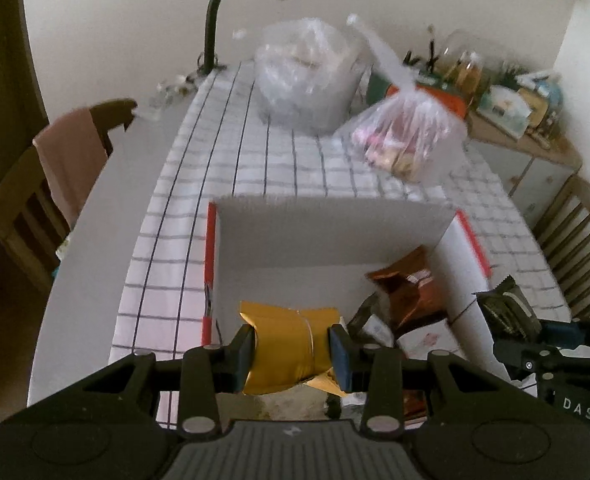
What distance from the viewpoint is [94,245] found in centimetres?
36.6

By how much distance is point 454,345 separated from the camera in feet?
0.917

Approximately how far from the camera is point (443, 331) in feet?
0.958

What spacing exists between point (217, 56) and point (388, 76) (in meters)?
0.586

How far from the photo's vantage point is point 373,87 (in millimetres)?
569

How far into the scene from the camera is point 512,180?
2.646 feet

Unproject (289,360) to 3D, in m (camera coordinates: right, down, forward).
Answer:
(-0.002, 0.052, 0.128)

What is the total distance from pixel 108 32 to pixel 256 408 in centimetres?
100.2

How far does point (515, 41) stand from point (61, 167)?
141.2 cm

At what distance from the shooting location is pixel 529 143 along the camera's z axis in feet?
2.504

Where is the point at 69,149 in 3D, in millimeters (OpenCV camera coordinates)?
(-484, -203, 531)

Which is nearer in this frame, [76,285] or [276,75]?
[76,285]

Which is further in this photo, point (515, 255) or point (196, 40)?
point (196, 40)

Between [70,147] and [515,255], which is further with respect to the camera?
[70,147]

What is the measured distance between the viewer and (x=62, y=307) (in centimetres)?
30.3

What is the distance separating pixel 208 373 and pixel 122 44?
3.266ft

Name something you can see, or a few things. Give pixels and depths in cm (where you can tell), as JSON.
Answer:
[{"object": "yellow snack packet", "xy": [284, 347], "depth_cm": 12.9}, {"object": "larger clear bag", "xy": [308, 74]}, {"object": "open white box", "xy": [329, 229], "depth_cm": 34.1}, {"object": "lamp", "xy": [210, 27], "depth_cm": 59.4}, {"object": "counter", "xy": [232, 158], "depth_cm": 51.1}, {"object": "copper-brown packet", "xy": [406, 290], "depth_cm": 33.0}]

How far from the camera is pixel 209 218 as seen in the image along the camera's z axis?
0.278m
